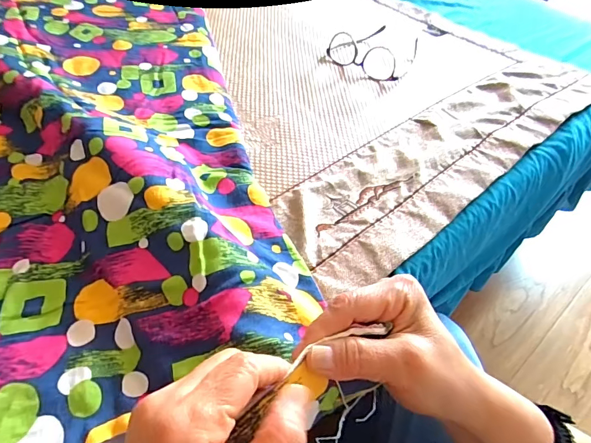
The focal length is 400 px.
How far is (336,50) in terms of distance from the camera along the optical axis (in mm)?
657

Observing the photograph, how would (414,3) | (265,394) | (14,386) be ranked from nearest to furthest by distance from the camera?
(265,394), (14,386), (414,3)

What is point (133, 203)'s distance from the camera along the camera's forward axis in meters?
0.339

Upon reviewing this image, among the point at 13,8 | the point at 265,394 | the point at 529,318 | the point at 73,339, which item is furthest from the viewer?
the point at 529,318

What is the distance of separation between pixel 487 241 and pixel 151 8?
2.124 ft

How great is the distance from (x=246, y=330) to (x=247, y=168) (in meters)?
0.225

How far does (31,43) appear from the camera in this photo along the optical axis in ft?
1.819

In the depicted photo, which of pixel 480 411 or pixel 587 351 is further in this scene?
pixel 587 351

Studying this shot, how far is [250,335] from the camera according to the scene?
0.261 meters

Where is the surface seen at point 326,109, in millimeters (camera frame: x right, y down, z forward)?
(45, -161, 573)

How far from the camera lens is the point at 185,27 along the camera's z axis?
65.1 centimetres

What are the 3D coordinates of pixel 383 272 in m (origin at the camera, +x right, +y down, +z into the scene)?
(0.080, 0.046, 0.365)

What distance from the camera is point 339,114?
568 mm

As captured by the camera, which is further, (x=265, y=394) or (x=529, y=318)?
(x=529, y=318)

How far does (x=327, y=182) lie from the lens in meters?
0.448

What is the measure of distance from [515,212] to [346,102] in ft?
0.910

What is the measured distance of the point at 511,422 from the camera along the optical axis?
239mm

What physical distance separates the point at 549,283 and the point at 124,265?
1.152 meters

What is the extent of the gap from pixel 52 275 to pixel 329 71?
19.64 inches

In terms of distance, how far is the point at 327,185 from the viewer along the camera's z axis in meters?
0.446

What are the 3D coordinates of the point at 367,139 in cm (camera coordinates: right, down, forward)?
(9.5, -10.8, 52.6)

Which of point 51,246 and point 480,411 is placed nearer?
point 480,411

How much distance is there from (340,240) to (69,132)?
0.296 m
